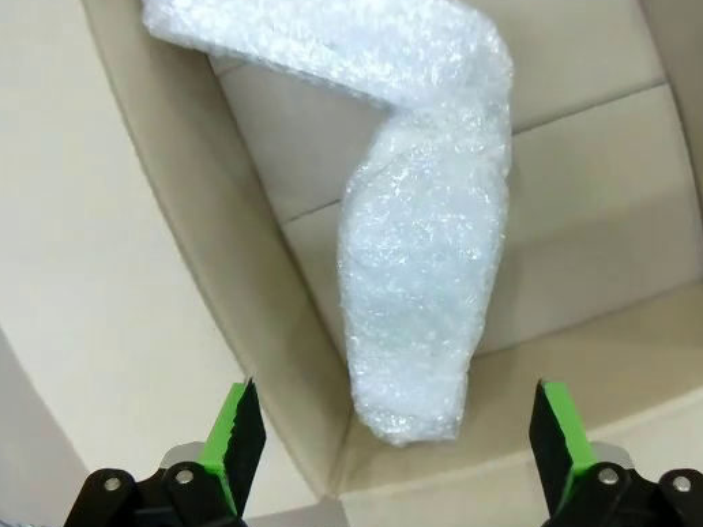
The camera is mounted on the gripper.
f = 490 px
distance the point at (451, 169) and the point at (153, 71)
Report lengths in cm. 14.8 centimeters.
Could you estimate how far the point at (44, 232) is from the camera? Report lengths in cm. 19.4 centimeters.
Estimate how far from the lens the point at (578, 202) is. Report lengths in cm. 25.6 centimeters.
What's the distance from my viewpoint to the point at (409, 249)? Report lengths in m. 0.159 meters.
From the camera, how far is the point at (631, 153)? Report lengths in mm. 241 millimeters.
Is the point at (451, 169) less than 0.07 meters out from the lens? No.
